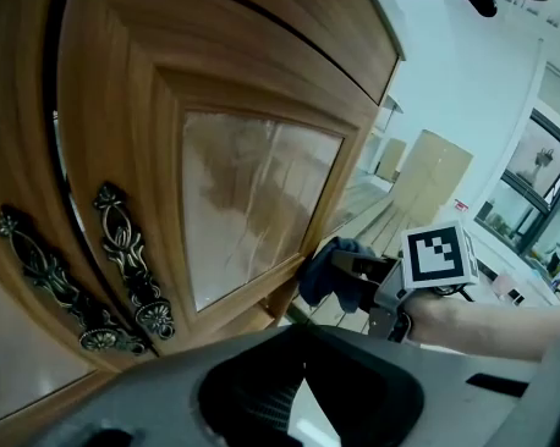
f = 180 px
Looking at this photo, what's the depth of the cloth located at (329, 274)? Use cm.
Roughly 28.0 centimetres
Given 20 centimetres, is the spot at (285, 257) nearer the camera than that? Reply YES or NO.
NO
The spot at (347, 207) is how far from the camera? Use cm.
Roughly 117.4 centimetres
the spot at (395, 101) further than 290 centimetres from cam
Reply YES or NO.
NO
Need depth of the spot at (394, 144) from the camera. Use cm.
Roughly 180.6 centimetres
Tell me the distance from the camera to the spot at (302, 178). Use cm.
Roughly 18.4 centimetres
What depth would a depth sensor at the camera report for the spot at (334, 204)? Use cm.
Roughly 26.6 centimetres
need distance the spot at (285, 257) to the cloth located at (329, 274)
Use cm.
Roughly 7.9 centimetres
